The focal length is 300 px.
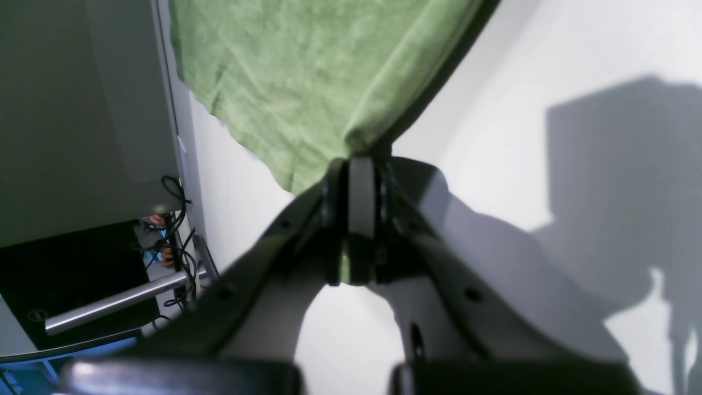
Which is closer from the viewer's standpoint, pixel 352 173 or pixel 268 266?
pixel 268 266

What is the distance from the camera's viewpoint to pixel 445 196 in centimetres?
11.7

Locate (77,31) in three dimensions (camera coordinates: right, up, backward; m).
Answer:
(-0.382, 0.231, -0.399)

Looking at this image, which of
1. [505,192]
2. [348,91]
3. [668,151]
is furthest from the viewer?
[348,91]

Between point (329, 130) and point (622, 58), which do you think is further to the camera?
point (329, 130)

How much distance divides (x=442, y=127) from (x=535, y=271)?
0.059 meters

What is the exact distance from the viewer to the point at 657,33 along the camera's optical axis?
64mm

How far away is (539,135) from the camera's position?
0.087 metres

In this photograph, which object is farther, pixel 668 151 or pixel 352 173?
pixel 352 173

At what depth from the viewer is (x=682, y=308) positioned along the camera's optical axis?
7.4 cm

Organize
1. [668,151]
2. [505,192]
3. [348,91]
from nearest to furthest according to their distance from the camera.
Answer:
[668,151], [505,192], [348,91]

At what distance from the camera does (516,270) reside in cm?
10.4

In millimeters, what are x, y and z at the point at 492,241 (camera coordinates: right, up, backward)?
(49, -15, -108)

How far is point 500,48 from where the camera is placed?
88mm

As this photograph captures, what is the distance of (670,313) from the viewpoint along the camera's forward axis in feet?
0.251

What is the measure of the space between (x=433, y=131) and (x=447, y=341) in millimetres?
74

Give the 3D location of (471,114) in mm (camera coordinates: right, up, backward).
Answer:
(38, 29, -100)

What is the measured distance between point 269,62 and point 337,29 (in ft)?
0.244

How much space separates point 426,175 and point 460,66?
0.133 ft

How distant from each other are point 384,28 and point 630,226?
0.356ft

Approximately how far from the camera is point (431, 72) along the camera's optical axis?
0.101 meters

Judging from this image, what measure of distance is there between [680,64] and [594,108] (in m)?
0.017

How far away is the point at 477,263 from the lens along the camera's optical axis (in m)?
0.115
